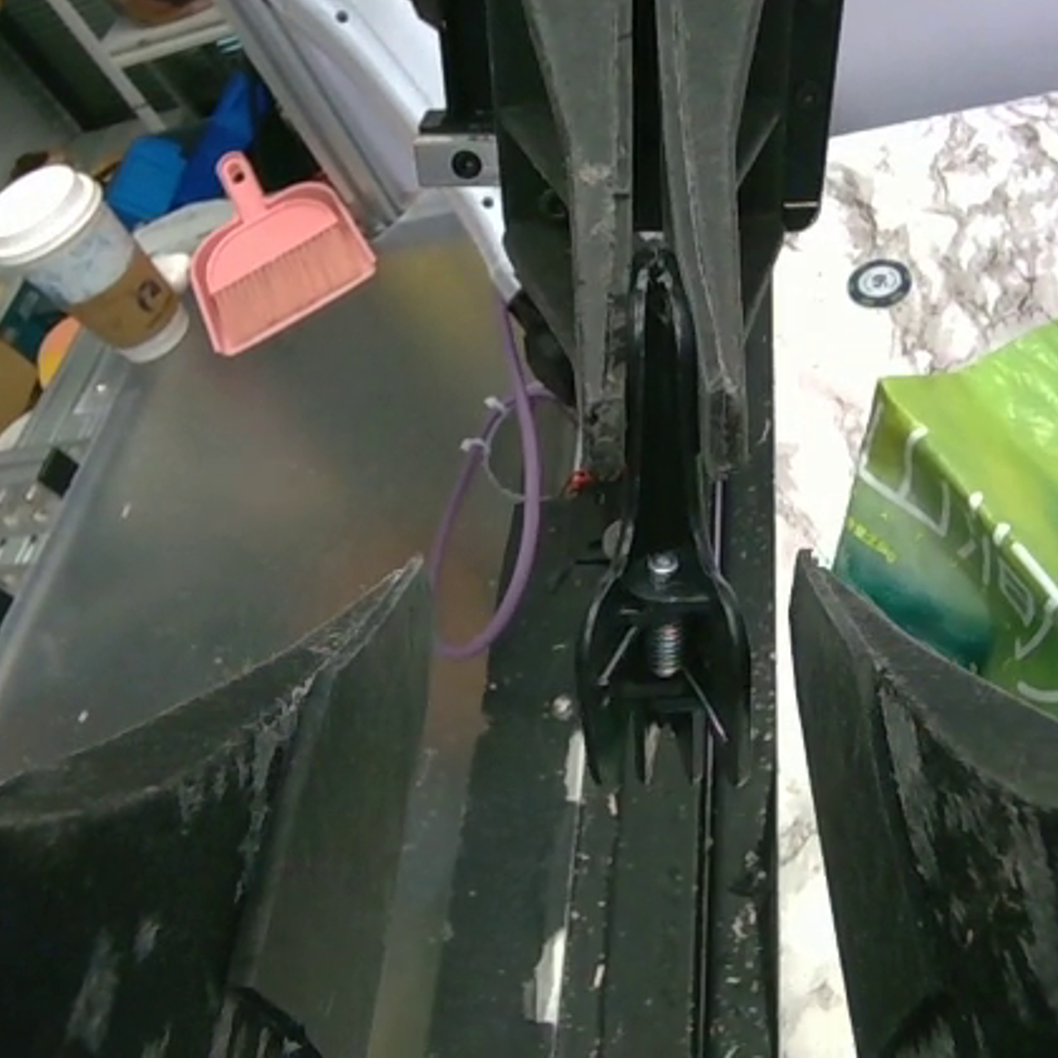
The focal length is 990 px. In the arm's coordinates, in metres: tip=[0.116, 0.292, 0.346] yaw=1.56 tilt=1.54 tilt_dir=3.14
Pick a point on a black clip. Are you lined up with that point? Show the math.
Black clip: pixel (663, 653)
Going straight down, the gripper lands at: (852, 995)
Gap right in the picture ≈ 0.009 m (measured parallel to the ground, though from here the point appears left of the landing spot)
Gap up in the picture ≈ -0.014 m (measured parallel to the ground, though from here the point appears above the landing spot)
Picture right, in the arm's axes = (cos(yaw), sin(yaw)) = (cos(1.56), sin(1.56)) = (0.011, 1.000)
Picture up, in the arm's axes = (-sin(yaw), cos(yaw)) = (-1.000, 0.011)
Move = gap right × picture right + gap up × picture up = 0.009 × (0.011, 1.000) + (-0.014) × (-1.000, 0.011) = (0.014, 0.009) m
Goal = tip + move = (0.116, 0.292) + (0.014, 0.009) = (0.130, 0.301) m
Distance to move = √(0.014² + 0.009²) = 0.017 m
Lined up (within 0.02 m)? 0.017 < 0.02, so yes
